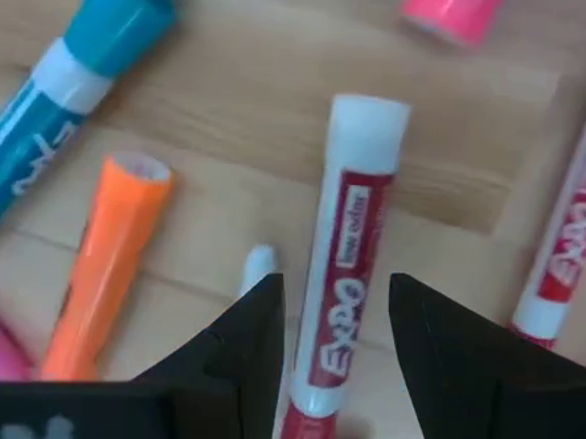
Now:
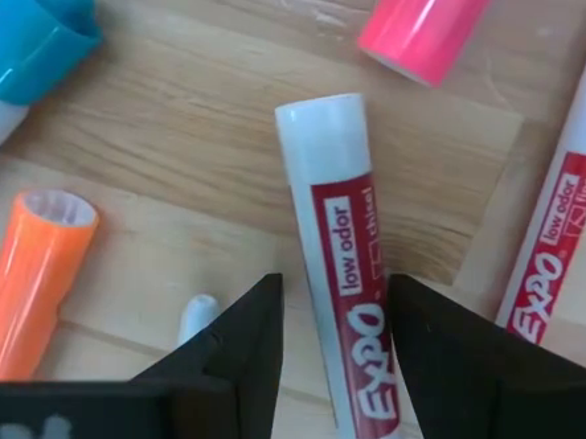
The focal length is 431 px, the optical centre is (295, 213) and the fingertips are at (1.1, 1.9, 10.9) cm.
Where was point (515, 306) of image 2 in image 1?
[552, 253]
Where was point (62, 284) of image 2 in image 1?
[142, 238]
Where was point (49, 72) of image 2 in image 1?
[135, 46]
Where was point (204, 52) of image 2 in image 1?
[264, 25]
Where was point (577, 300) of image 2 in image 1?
out of view
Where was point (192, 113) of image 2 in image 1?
[253, 81]
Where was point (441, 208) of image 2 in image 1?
[481, 163]
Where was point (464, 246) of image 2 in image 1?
[503, 198]
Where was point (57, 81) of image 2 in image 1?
[138, 55]
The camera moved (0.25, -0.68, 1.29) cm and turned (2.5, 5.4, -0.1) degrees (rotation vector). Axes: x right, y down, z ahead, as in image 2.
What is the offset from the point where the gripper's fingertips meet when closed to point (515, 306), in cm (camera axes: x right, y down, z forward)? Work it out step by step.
Same point in image 1: (552, 253)
Lens distortion: small
Without the rotation = (552, 253) rotated by (-2.5, -5.4, 0.1) degrees = (501, 270)
Parallax in y = 270 - 306 = -36 px
Pixels from centre = 270 - 213 = 57 px
Depth = (focal length · move down - pixels from centre · move ahead) / parallax = (431 · (-0.68) - 57 · 1.29) / (-36) = (-293.08 - 73.53) / (-36) = -366.61 / (-36) = 10.2 cm
Right of the camera = (x - centre x) · depth / focal length = (515 - 295) · 10.2 / 431 = 5.2 cm
Down from the camera = (y - centre y) · depth / focal length = (306 - 213) · 10.2 / 431 = 2.2 cm
From the fingertips = (right, down, depth) - fingertips = (5.2, 2.2, 10.2) - (1.1, 1.9, 10.9) = (4.1, 0.3, -0.7) cm
Is that point where the fingertips would close? maybe
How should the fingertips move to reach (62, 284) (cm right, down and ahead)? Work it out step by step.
Same point in image 1: (142, 238)
Lens distortion: small
Without the rotation = (142, 238) rotated by (-2.5, -5.4, 0.1) degrees = (94, 258)
Parallax in x = 94 - 62 = 32 px
Pixels from centre = 94 - 295 = -201 px
Depth = (focal length · move right - pixels from centre · move ahead) / parallax = (431 · 0.25 - (-201) · 1.29) / 32 = (107.75 - (-259.29)) / 32 = 367.04 / 32 = 11.5 cm
Right of the camera = (x - centre x) · depth / focal length = (62 - 295) · 11.5 / 431 = -6.2 cm
Down from the camera = (y - centre y) · depth / focal length = (284 - 213) · 11.5 / 431 = 1.9 cm
From the fingertips = (right, down, depth) - fingertips = (-6.2, 1.9, 11.5) - (1.1, 1.9, 10.9) = (-7.3, 0.0, 0.6) cm
Is that point where the fingertips would close? no
